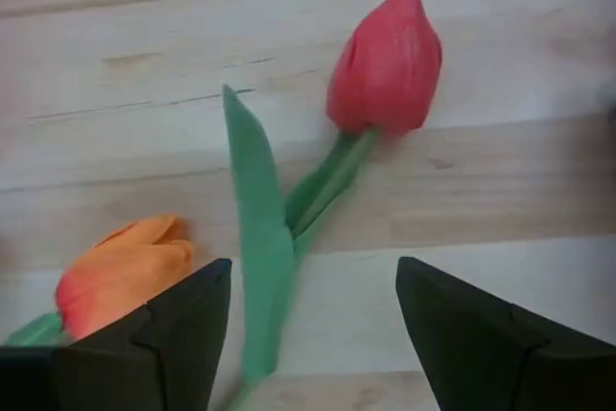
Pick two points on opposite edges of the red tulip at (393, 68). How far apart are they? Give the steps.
Physical span ~ 3.1 cm
Edge pixels: (342, 55), (437, 79)
Span in the image = sqrt((437 - 342)**2 + (79 - 55)**2) = 98 px
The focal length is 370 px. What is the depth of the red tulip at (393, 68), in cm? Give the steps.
Depth = focal length * physical span / span in the image = 370 * 3.1 / 98 = 11.7 cm
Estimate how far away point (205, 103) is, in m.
0.15
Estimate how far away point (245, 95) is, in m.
0.15
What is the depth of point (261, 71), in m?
0.15
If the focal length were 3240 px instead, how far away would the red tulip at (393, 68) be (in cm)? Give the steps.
Depth = focal length * physical span / span in the image = 3240 * 3.1 / 98 = 102.5 cm
